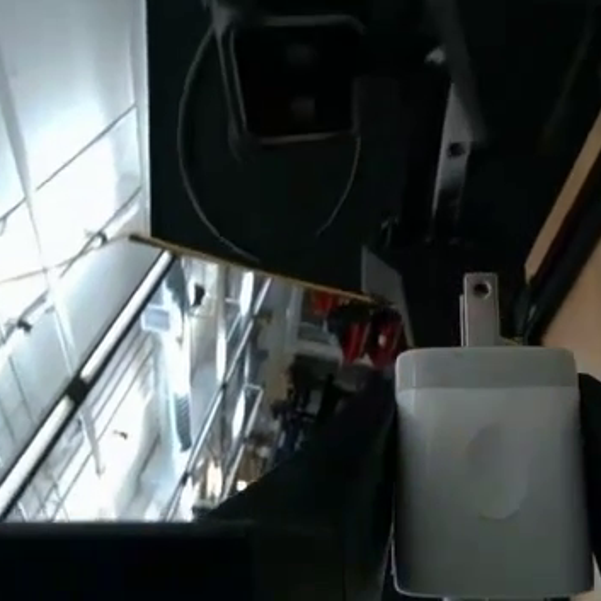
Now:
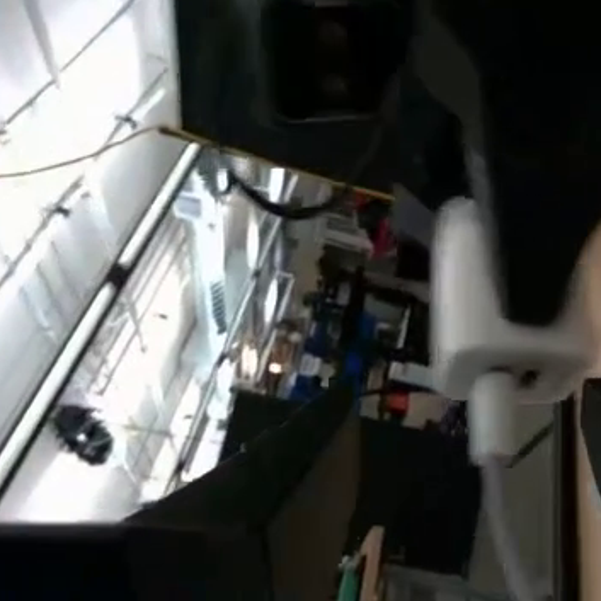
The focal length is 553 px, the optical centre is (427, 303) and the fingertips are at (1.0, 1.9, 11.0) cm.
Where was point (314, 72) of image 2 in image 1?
[282, 94]
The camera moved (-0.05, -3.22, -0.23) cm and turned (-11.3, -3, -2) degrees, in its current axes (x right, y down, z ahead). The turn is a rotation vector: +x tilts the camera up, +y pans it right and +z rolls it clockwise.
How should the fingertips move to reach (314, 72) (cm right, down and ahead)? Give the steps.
In image 1: (282, 94)
Lens distortion: small
Without the rotation = (282, 94) rotated by (11.3, 3, 2) degrees = (309, -44)
Parallax in y = -44 - 72 = -116 px
Pixels from centre = -44 - 303 = -347 px
Depth = (focal length · move down - pixels from centre · move ahead) / parallax = (553 · (-3.22) - (-347) · (-0.23)) / (-116) = (-1780.66 - 79.81) / (-116) = -1860.47 / (-116) = 16.0 cm
Right of the camera = (x - centre x) · depth / focal length = (314 - 427) · 16.0 / 553 = -3.3 cm
Down from the camera = (y - centre y) · depth / focal length = (72 - 303) · 16.0 / 553 = -6.7 cm
From the fingertips = (right, down, depth) - fingertips = (-3.3, -6.7, 16.0) - (1.0, 1.9, 11.0) = (-4.3, -8.6, 5.0) cm
Between the fingers? no
